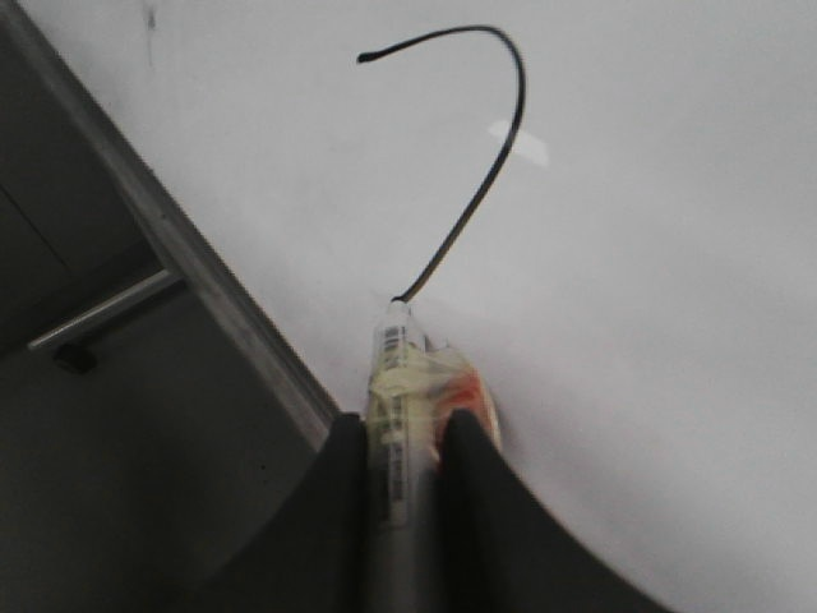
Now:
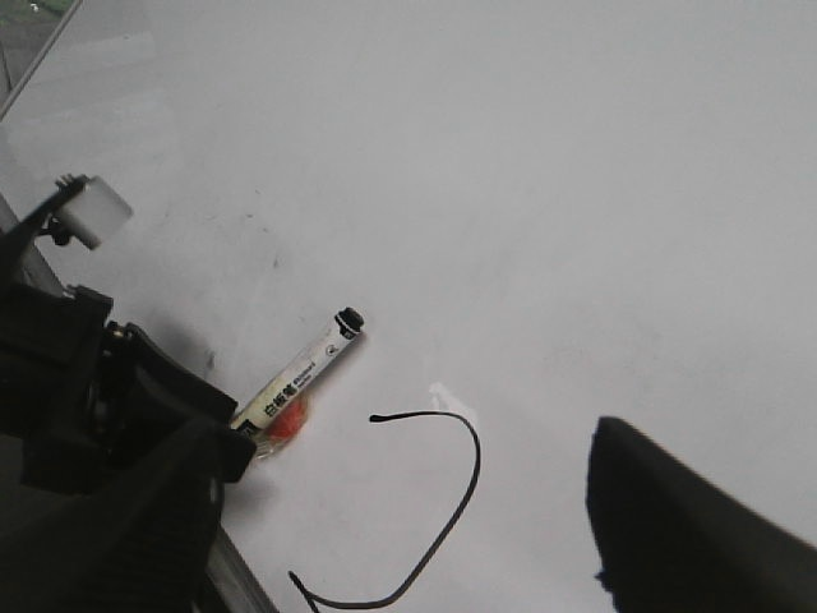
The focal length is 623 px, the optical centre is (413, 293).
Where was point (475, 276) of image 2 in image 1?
out of view
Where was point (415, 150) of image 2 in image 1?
out of view
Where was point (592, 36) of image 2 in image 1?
out of view
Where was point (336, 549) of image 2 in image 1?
[330, 242]
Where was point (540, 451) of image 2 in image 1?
[624, 57]
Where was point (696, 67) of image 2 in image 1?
out of view
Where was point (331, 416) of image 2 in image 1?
[306, 66]
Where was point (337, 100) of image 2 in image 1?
out of view
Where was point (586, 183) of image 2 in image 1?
out of view
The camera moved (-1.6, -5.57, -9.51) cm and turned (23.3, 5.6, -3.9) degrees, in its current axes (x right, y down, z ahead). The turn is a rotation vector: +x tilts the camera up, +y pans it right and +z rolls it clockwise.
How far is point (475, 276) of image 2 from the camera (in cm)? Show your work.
In image 1: out of view, so can't triangulate
Estimated depth ~ 31.8 cm
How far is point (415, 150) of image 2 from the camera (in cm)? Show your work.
In image 1: out of view, so can't triangulate
Estimated depth ~ 36.8 cm
